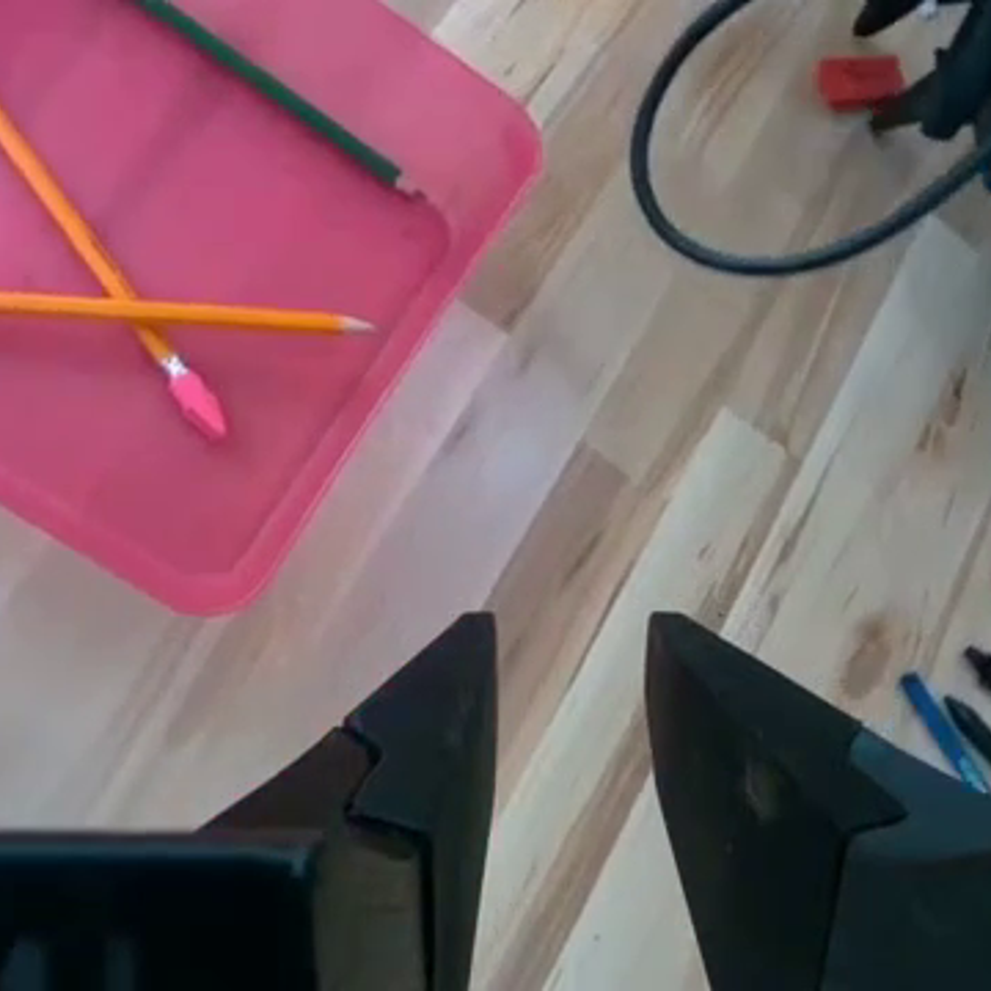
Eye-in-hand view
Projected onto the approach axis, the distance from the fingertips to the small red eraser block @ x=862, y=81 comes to 352mm.
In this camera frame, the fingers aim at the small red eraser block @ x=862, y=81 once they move up.
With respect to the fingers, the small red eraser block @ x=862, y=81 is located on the right.
